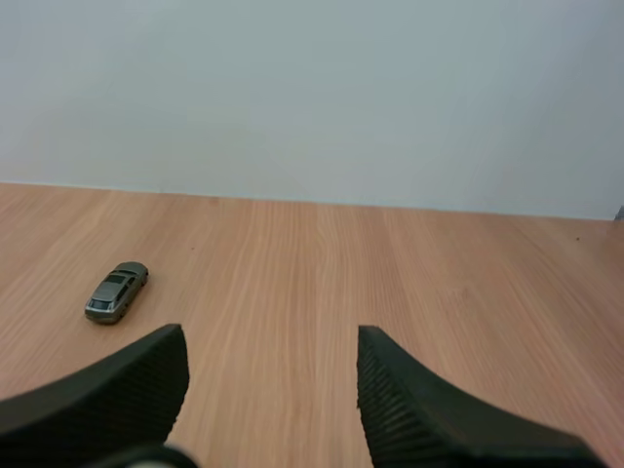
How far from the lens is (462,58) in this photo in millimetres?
404

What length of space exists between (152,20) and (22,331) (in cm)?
31.5

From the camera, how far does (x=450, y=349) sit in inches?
11.75

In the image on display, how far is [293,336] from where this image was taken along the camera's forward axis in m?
0.30

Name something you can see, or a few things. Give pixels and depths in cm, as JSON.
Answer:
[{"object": "car", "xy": [117, 291], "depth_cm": 29.9}]

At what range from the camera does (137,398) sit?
0.302ft

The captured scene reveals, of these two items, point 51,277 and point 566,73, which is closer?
point 51,277

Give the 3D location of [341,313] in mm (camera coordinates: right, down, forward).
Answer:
(23, 65, 326)

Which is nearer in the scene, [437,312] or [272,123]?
[437,312]

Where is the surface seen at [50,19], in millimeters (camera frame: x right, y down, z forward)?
(-270, -223, 382)

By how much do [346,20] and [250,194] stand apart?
0.23 metres

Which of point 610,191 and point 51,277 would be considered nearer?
point 51,277

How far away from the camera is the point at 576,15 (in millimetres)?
383

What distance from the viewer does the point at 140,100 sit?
0.43 metres

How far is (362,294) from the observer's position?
348 mm

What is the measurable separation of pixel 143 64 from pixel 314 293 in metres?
0.31

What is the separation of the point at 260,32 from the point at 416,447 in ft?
1.36

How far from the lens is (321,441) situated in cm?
22.9
